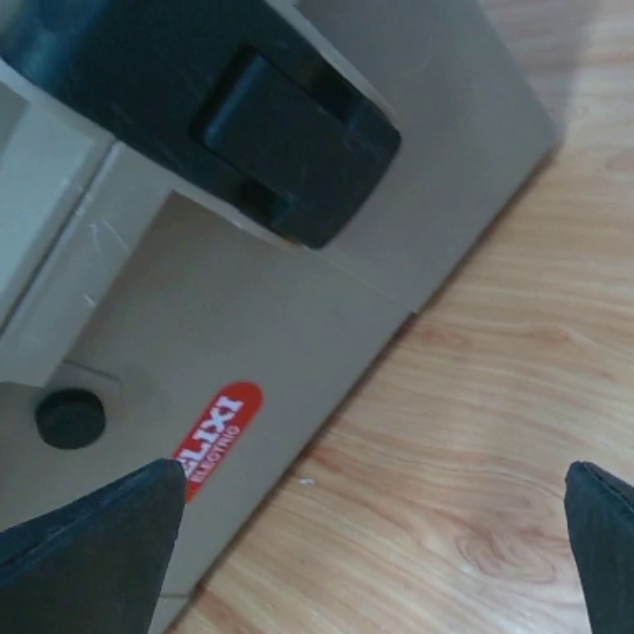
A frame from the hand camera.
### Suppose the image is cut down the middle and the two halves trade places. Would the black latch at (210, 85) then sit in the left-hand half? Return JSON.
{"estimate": "no"}

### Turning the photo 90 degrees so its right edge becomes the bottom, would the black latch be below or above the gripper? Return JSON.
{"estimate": "above"}

